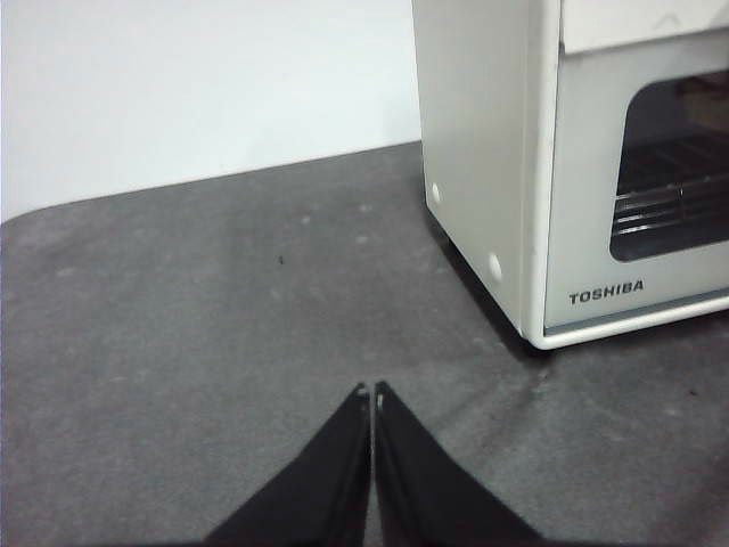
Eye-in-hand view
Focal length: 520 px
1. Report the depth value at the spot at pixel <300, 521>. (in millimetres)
69
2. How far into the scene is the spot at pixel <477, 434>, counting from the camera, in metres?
0.274
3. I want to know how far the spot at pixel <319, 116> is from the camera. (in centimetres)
68.9
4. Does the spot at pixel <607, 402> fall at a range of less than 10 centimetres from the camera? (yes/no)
No.
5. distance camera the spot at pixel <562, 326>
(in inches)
11.0
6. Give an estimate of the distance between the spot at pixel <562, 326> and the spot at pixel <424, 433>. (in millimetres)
212
